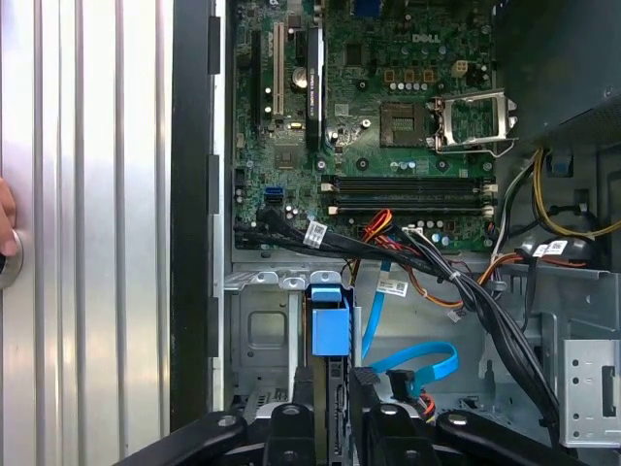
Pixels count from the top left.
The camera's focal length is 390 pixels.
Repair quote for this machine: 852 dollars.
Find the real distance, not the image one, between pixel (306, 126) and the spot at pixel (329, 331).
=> 15.9 centimetres
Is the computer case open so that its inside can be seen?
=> Yes, the inside of the case is in plain view.
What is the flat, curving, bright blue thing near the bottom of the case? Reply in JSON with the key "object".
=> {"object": "cable"}
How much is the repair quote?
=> 852 dollars
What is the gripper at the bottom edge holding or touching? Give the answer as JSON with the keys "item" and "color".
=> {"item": "a small block-shaped part between the gripper's fingers", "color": "blue"}
